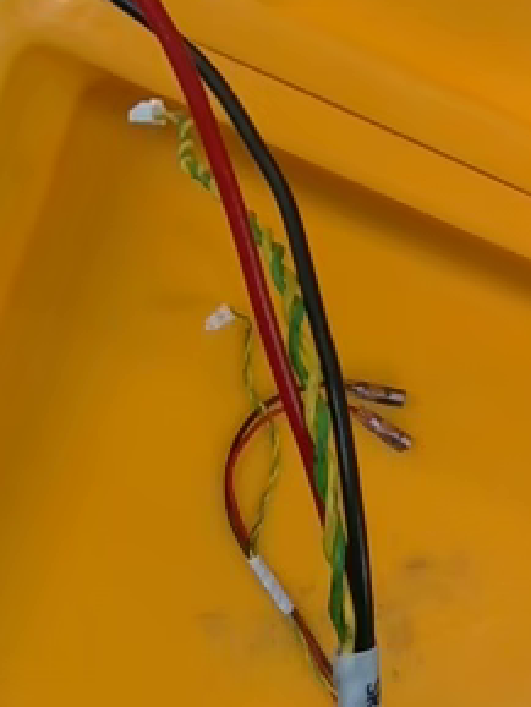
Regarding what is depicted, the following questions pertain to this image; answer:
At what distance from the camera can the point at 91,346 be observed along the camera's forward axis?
0.324 metres

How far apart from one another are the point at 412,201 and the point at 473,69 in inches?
3.04

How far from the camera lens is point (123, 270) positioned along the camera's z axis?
31.8cm

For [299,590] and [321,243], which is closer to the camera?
[321,243]

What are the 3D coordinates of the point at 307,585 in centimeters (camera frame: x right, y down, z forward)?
(1.5, 8.1, 33.9)

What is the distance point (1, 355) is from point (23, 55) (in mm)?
115

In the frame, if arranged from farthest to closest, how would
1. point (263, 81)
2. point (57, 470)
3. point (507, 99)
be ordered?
1. point (57, 470)
2. point (507, 99)
3. point (263, 81)

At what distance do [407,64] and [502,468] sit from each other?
13.8 cm

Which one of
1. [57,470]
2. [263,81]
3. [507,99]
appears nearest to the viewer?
[263,81]

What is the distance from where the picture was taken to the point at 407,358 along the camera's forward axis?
318 mm

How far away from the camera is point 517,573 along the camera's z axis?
0.334 meters

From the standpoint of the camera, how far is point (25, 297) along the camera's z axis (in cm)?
32.2

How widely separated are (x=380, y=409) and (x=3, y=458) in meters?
0.127

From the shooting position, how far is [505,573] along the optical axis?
0.334 m

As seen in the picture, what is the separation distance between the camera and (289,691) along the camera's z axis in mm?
348

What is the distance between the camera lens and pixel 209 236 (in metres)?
0.313

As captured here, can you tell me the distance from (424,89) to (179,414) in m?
0.141

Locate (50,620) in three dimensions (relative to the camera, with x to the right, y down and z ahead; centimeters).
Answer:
(-7.4, 9.3, 34.8)

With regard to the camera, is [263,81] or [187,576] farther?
[187,576]

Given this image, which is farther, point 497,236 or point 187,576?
point 187,576

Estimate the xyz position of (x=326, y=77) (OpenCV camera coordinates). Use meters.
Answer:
(0.015, -0.069, 0.239)

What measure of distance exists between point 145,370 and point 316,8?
0.421ft

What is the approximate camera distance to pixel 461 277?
0.310 meters
